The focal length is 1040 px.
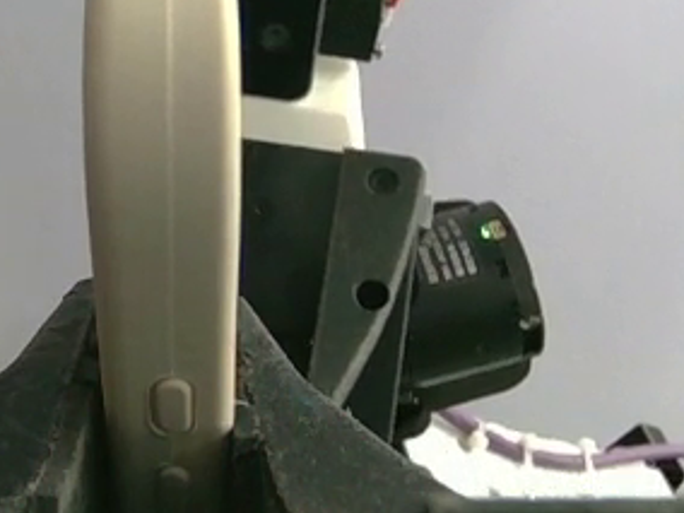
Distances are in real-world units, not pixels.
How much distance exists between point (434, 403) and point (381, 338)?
0.127 m

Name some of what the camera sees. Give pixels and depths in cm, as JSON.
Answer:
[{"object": "phone case", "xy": [157, 85], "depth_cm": 8.2}]

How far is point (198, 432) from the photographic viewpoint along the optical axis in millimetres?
95

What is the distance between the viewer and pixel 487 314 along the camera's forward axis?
1.157ft

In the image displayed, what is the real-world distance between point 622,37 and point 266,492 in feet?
2.445

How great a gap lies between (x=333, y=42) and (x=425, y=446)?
21.0 centimetres

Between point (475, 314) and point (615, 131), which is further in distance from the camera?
point (615, 131)

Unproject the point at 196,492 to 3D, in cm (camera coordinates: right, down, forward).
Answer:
(-1.4, 2.2, 9.8)

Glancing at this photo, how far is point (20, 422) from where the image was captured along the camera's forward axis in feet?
0.302

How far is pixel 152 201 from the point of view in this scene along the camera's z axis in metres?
0.084

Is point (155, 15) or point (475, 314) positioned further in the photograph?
point (475, 314)

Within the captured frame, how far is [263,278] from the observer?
10.60 inches

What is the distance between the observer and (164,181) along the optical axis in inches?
3.28

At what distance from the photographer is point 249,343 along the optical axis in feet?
0.390

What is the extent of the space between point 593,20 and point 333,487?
0.738 metres

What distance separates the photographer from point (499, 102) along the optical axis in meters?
0.775

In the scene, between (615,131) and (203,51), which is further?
(615,131)

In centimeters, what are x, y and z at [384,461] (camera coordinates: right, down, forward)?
(0.3, 1.7, 8.8)
